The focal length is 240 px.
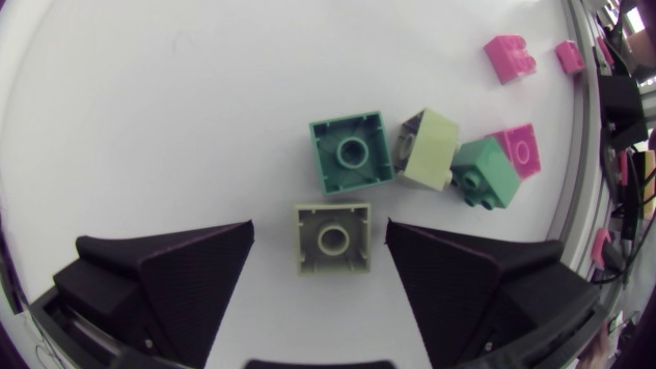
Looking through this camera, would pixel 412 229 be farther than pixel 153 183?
No

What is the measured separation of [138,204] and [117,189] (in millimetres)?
24

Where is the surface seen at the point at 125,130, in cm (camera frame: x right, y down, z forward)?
(-13.7, -3.4, 11.2)

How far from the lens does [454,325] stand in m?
0.056

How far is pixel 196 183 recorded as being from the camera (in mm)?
116

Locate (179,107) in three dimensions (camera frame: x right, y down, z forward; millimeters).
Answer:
(-88, -44, 113)

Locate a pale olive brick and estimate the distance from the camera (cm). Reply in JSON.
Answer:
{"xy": [333, 237], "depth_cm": 10.4}

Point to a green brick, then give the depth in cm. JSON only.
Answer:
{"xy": [353, 152], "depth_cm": 10.2}

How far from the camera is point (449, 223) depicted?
123 mm

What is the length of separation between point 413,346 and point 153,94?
240mm

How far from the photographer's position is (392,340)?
12.5 cm

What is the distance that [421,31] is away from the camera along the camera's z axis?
118mm

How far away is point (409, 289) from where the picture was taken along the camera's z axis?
85 millimetres

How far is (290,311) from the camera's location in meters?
0.121

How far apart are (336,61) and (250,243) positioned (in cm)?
10.5

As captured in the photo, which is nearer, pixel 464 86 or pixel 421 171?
pixel 421 171

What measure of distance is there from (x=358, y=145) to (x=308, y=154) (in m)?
0.030

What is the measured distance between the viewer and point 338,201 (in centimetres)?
12.0
